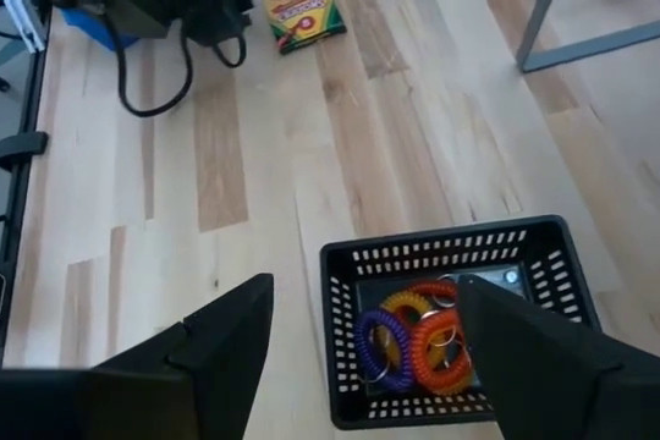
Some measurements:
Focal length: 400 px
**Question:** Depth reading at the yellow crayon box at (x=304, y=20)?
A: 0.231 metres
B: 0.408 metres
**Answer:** B: 0.408 metres

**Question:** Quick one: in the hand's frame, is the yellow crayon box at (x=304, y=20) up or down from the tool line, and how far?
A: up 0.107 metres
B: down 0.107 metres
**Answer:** A: up 0.107 metres

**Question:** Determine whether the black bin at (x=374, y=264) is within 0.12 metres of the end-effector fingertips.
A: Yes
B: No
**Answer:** B: No

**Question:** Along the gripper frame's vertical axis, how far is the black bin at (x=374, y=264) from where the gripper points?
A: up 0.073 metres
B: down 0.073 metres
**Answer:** B: down 0.073 metres

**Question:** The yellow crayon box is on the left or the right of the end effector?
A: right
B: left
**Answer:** B: left

